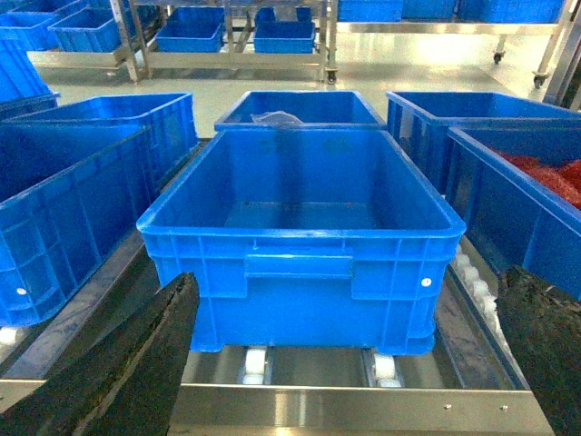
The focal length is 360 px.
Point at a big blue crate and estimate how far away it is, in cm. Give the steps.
Position in the image: (318, 241)
Edges: (144, 238), (456, 243)
Apparent size = √((456 - 144)² + (243 - 238)²) = 312 px
Real size ≈ 29.9 cm
Distance = focal length · real size / apparent size = 360 · 29.9 / 312 = 34.5 cm
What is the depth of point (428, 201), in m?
0.421
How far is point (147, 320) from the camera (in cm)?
7.9
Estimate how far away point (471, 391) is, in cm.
35.8
